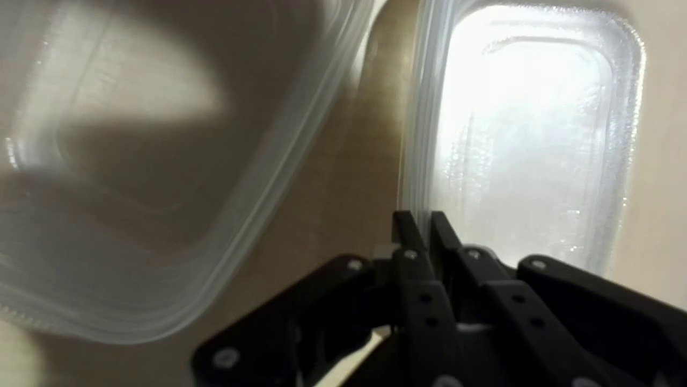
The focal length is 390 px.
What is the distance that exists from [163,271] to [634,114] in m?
0.283

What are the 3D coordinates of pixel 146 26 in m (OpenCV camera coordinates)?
(-0.100, -0.085, 0.199)

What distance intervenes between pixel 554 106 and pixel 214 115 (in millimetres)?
190

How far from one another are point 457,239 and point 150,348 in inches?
7.64

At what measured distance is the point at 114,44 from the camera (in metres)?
0.199

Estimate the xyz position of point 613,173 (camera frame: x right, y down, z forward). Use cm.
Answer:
(15.9, -1.3, 23.5)

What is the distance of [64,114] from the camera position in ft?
0.666

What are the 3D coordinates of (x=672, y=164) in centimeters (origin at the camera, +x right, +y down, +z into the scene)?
(19.9, -1.9, 24.1)

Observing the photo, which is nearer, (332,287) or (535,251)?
(332,287)

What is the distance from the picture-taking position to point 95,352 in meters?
0.230

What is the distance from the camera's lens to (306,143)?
218 millimetres

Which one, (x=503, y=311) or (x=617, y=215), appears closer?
(x=503, y=311)

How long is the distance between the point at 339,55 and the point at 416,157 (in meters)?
0.074

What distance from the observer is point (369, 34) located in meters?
0.212

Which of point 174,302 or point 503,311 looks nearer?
point 503,311

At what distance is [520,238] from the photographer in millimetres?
235

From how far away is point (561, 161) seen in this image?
0.760 ft

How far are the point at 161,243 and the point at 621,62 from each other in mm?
278

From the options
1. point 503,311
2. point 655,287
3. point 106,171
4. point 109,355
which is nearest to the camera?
point 503,311

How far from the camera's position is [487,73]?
0.219 meters

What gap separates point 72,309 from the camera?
21.8cm

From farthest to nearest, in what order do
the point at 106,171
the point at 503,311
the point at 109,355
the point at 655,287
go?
the point at 655,287 → the point at 109,355 → the point at 106,171 → the point at 503,311
